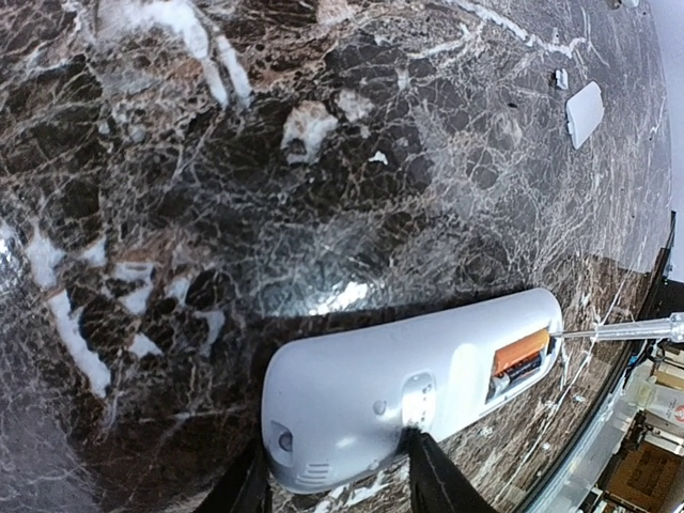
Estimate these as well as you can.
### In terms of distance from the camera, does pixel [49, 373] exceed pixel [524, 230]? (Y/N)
N

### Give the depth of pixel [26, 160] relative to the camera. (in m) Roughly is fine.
0.05 m

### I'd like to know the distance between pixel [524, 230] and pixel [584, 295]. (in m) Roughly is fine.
0.11 m

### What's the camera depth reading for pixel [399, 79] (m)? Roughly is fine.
0.10 m

